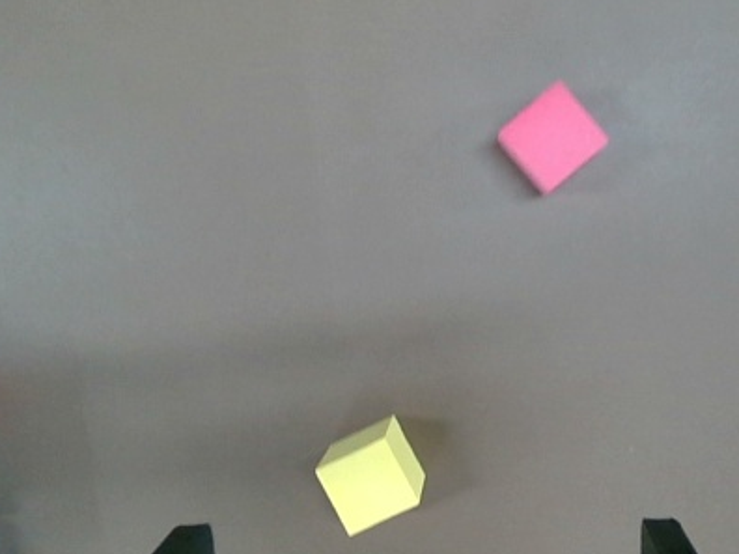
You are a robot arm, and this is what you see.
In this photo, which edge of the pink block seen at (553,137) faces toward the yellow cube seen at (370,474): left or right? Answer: Left.
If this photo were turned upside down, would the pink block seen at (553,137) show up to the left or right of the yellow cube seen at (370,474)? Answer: Left.
